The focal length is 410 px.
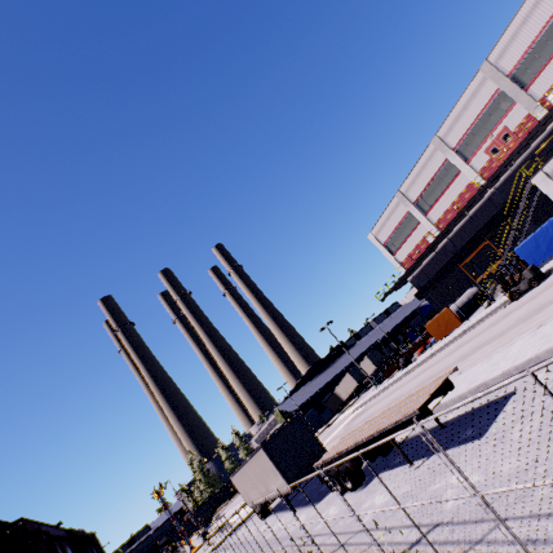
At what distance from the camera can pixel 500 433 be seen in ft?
32.9

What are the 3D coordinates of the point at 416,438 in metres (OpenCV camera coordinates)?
(5.73, 6.47, 16.42)

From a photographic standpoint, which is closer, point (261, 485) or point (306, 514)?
point (306, 514)

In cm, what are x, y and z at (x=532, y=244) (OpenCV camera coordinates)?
(1824, -227, 2706)

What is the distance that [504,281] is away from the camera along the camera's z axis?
2501 centimetres

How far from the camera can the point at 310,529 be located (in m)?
17.0

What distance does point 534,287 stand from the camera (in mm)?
23530

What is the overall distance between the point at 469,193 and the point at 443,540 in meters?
32.8

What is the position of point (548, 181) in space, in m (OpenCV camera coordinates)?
(17.61, -6.16, 24.31)

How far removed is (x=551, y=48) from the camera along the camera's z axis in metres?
27.3

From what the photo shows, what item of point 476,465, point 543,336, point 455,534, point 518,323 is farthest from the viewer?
point 518,323

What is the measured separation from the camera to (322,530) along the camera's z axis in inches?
592

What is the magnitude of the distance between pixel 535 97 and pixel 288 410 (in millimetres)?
62922

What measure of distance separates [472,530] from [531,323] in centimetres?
1254

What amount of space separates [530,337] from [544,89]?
25558 mm

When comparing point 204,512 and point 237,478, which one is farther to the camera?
point 204,512

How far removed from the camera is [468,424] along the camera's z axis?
41.6ft

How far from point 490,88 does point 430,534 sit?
35.2 m

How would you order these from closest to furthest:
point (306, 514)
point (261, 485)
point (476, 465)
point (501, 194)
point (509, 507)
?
point (509, 507) < point (476, 465) < point (306, 514) < point (261, 485) < point (501, 194)

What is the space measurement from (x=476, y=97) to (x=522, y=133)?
5.14 m

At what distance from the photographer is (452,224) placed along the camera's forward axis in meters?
37.2

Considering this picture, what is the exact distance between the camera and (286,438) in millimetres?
22655
